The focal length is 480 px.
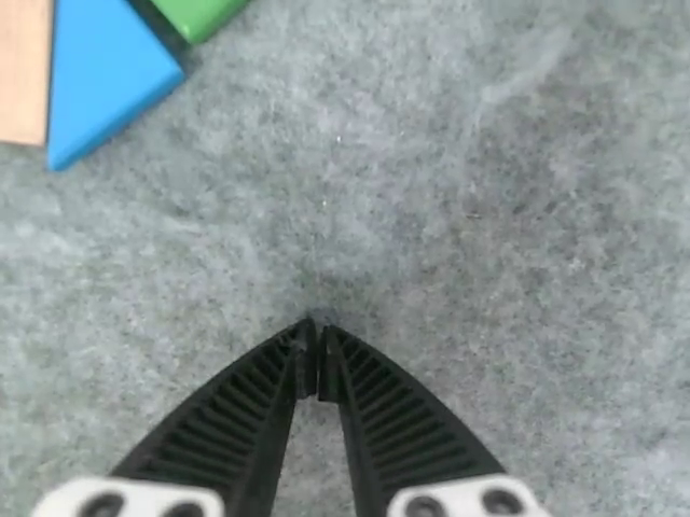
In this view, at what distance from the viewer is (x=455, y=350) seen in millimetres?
126

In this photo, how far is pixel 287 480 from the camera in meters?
0.126

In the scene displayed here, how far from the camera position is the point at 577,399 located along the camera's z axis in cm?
13.2

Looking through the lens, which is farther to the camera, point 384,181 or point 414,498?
point 384,181

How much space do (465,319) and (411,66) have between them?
0.208 ft

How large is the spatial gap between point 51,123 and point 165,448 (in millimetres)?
69

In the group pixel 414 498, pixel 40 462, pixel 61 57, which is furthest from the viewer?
pixel 40 462

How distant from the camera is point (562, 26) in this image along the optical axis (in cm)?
11.5

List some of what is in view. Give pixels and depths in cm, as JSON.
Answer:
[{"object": "counter", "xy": [485, 162], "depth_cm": 11.8}]

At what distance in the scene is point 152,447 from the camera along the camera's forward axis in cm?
8.2

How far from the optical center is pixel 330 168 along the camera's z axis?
0.115m

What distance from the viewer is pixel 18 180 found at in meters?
0.109

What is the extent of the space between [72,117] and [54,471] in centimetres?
8.6

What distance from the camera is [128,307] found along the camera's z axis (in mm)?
116

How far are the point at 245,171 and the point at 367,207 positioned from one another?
30mm

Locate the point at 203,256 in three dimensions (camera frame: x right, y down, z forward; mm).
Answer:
(-36, 0, 116)

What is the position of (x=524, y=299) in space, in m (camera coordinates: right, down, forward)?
(0.043, 0.011, 0.125)

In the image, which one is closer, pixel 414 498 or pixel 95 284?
pixel 414 498
